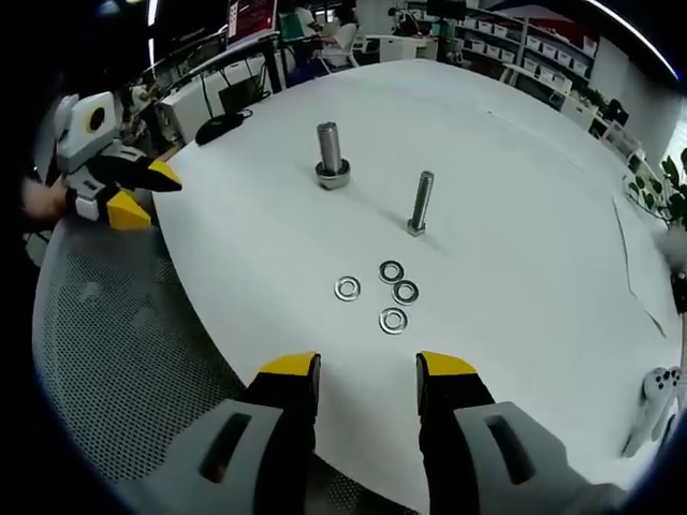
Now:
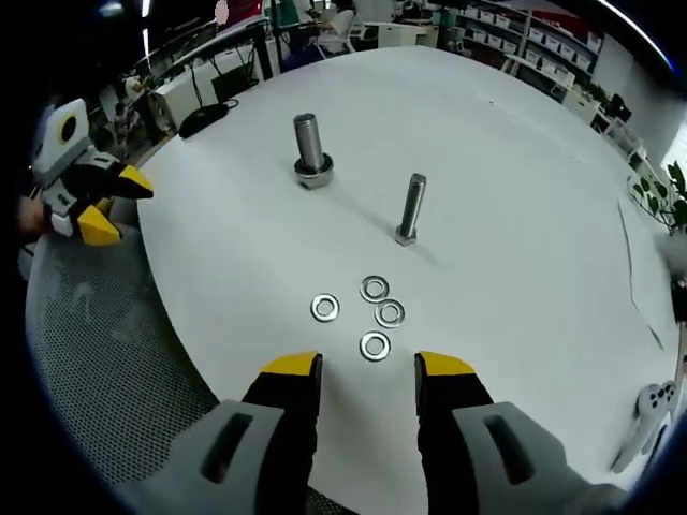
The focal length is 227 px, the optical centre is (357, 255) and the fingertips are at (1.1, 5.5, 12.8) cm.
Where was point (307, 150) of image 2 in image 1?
[328, 155]
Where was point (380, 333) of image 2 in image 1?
[397, 309]
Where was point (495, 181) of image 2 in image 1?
[494, 182]
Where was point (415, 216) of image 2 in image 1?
[424, 209]
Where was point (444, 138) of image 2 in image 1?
[448, 145]
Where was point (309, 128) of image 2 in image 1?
[331, 135]
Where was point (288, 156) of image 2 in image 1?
[306, 161]
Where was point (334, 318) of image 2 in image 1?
[355, 297]
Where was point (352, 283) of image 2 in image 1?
[371, 268]
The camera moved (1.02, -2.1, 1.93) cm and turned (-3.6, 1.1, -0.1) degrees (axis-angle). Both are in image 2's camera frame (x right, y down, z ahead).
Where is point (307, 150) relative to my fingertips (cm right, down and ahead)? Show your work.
In image 1: (328, 155)
Lens distortion: too large to triangulate
Estimated depth ≈ 17.1 cm
Right of the camera ≈ -4.1 cm
Down from the camera ≈ -8.7 cm
Offset = (right, down, depth) - fingertips = (-4.1, -8.7, 17.1) - (1.1, 5.5, 12.8) = (-5.2, -14.2, 4.3) cm
Between the fingers? no
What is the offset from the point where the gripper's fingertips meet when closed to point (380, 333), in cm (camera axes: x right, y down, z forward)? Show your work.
In image 1: (397, 309)
Lens distortion: small
Without the rotation = (397, 309) rotated by (3.6, -1.1, 0.1) degrees = (392, 294)
Parallax in y = 294 - 333 = -39 px
Pixels from centre = 294 - 255 = 39 px
Depth = (focal length * move down - pixels from centre * move ahead) / parallax = (227 * (-2.1) - 39 * 1.93) / (-39) = (-476.7 - 75.27) / (-39) = -551.97 / (-39) = 14.2 cm
Right of the camera ≈ 1.5 cm
Down from the camera ≈ 5.1 cm
Offset = (right, down, depth) - fingertips = (1.5, 5.1, 14.2) - (1.1, 5.5, 12.8) = (0.4, -0.4, 1.4) cm
Between the fingers? maybe
